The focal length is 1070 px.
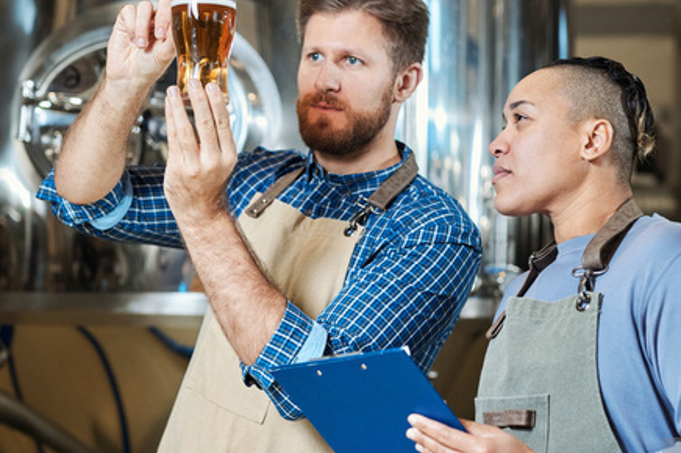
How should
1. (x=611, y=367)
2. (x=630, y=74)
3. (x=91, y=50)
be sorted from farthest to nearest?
1. (x=91, y=50)
2. (x=630, y=74)
3. (x=611, y=367)

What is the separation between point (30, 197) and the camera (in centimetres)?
214

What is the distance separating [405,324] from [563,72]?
355 millimetres

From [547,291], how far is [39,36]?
134cm

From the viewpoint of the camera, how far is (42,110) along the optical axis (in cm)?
212

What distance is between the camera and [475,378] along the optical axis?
2.28 meters

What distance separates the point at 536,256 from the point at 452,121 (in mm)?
982

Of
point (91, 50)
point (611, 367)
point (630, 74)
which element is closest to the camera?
point (611, 367)

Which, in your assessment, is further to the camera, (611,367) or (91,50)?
(91,50)

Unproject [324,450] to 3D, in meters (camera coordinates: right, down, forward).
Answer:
(-0.02, 0.29, 1.40)

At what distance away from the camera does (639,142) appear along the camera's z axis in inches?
49.2

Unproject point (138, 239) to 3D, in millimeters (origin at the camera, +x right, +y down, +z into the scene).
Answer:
(-302, 20, 1630)

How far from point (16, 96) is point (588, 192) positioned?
4.38 ft

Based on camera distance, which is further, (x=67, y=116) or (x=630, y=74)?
(x=67, y=116)

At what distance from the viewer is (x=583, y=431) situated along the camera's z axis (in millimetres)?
1070

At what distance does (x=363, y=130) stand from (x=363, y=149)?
3cm

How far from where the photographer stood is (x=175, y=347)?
2.17m

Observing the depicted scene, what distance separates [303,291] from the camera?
1437mm

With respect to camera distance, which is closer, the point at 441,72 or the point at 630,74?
the point at 630,74

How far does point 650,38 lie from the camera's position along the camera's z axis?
4.46 m

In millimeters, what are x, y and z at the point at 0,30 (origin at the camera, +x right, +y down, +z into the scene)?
(-673, -389, 2194)

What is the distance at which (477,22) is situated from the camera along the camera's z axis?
7.42ft

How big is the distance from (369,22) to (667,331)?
0.69 metres
